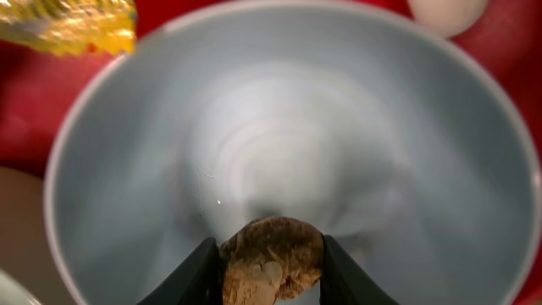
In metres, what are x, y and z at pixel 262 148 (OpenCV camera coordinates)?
(-0.004, -0.002, 0.109)

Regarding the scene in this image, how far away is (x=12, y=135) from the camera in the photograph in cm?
11.4

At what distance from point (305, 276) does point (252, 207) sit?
0.043 meters

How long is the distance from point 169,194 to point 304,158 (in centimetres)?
5.3

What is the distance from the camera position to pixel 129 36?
46mm

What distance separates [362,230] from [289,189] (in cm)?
3.5

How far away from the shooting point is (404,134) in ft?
0.332

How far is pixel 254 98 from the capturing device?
102 millimetres

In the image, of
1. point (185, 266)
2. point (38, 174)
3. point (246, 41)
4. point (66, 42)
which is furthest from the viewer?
point (38, 174)

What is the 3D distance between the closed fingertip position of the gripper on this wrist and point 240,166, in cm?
3.5

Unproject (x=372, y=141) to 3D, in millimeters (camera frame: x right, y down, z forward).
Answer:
(39, -4, 105)

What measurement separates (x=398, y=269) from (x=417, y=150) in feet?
0.147

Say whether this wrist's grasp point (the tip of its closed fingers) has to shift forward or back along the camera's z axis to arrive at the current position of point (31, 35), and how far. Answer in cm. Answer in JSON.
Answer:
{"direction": "back", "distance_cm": 4.9}

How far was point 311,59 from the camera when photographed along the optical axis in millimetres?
95

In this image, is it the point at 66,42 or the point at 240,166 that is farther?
the point at 240,166

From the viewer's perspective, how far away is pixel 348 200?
0.114 metres

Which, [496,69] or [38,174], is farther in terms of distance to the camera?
[38,174]

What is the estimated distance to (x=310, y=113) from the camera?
0.103 metres

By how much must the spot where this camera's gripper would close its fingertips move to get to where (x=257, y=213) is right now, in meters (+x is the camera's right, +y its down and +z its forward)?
(-0.005, -0.008, 0.023)

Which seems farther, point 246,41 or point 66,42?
point 246,41

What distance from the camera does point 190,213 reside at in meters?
0.111

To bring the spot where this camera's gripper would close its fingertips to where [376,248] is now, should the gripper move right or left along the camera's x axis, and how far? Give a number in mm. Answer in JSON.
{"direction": "right", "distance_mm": 43}

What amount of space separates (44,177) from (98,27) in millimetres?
105

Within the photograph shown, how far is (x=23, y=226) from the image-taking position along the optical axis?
8.9 centimetres

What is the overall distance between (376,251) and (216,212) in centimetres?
6.8

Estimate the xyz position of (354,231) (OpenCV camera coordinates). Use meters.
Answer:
(0.035, 0.033, 0.116)

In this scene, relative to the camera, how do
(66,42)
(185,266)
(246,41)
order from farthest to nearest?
(246,41) > (185,266) > (66,42)
